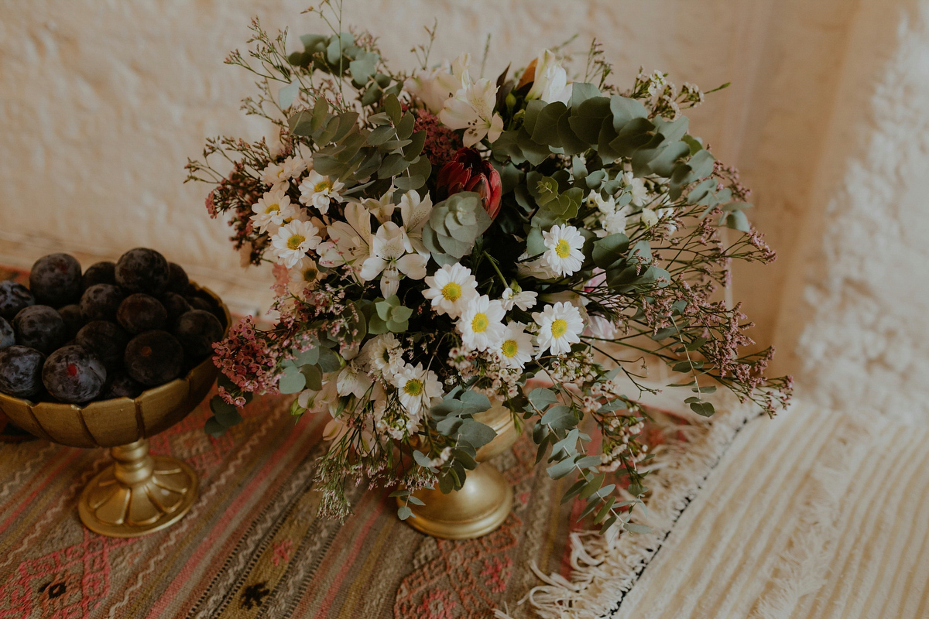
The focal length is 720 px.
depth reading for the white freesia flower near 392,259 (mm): 503
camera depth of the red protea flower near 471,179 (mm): 498
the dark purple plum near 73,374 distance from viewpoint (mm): 560
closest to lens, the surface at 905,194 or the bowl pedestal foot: bowl pedestal foot
